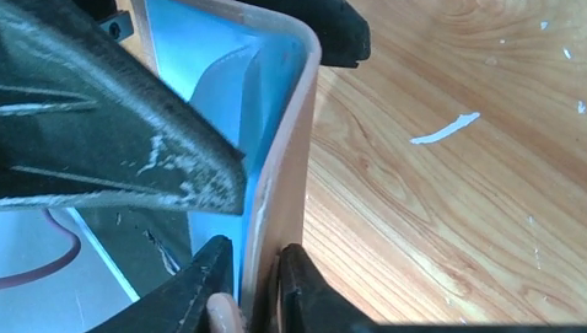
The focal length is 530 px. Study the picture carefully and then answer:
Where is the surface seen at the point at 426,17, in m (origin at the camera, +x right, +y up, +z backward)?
(0.059, 0.066, -0.237)

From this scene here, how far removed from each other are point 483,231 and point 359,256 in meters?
0.07

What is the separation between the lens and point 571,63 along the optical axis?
201mm

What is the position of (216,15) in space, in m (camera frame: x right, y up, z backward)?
(-0.021, 0.042, -0.147)

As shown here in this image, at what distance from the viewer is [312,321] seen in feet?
0.29

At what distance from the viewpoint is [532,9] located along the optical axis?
209mm

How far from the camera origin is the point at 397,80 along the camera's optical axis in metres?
0.25

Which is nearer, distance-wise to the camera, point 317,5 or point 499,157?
point 317,5

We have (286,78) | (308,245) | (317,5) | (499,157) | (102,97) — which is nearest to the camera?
(102,97)

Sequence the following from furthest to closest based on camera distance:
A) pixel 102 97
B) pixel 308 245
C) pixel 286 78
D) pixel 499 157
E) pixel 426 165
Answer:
1. pixel 308 245
2. pixel 426 165
3. pixel 499 157
4. pixel 286 78
5. pixel 102 97

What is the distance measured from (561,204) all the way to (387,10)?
114mm

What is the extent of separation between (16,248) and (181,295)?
539 mm

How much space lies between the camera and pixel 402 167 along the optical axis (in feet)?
0.82

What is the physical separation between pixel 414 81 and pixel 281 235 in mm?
138

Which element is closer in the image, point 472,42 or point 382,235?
point 472,42

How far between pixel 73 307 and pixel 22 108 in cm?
42.5

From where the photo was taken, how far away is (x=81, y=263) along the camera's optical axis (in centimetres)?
45.8

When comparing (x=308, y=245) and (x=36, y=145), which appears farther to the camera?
(x=308, y=245)

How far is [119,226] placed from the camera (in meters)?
0.41

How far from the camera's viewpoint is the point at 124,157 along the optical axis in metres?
0.11

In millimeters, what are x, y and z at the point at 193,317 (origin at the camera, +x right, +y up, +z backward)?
(-18, -27, -94)

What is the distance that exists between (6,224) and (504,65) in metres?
0.55

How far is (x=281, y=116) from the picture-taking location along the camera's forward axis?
0.397 feet
